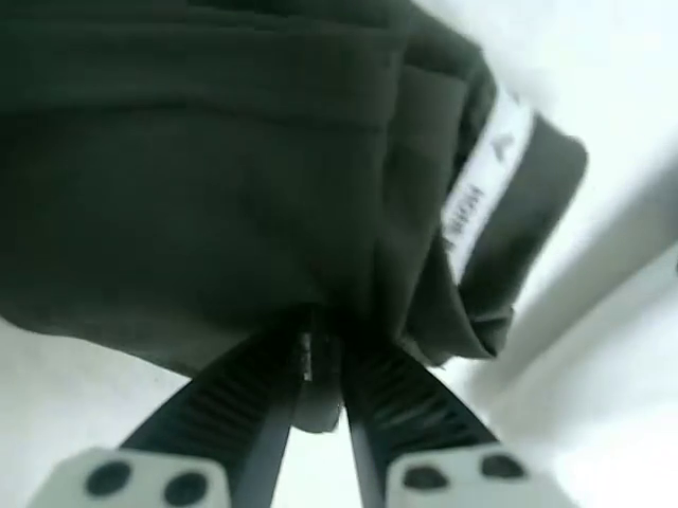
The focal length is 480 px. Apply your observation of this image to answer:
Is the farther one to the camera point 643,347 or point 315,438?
point 315,438

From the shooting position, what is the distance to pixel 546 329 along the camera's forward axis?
0.474 feet

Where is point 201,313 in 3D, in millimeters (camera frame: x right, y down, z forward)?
(-43, 17, 140)

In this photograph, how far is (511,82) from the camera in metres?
0.121

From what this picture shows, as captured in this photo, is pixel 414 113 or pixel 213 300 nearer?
pixel 414 113

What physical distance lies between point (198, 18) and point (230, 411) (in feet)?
0.295

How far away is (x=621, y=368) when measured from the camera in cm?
12.1

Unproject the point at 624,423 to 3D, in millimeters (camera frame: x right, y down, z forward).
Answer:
(70, 43, 122)

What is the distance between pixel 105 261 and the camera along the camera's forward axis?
135 millimetres

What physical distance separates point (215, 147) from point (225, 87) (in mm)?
15

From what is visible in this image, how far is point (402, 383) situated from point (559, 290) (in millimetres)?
66

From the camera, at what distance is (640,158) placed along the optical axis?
0.415ft

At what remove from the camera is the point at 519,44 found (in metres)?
0.118

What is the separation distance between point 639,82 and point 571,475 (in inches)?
4.05

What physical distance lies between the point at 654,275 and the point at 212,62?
122 millimetres

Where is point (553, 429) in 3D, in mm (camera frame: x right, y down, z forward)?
(54, 46, 127)

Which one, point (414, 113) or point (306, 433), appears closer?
point (414, 113)

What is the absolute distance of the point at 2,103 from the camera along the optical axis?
12.1cm

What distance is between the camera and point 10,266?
13.6 cm

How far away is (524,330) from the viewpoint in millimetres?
145

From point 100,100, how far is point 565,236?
0.128 metres
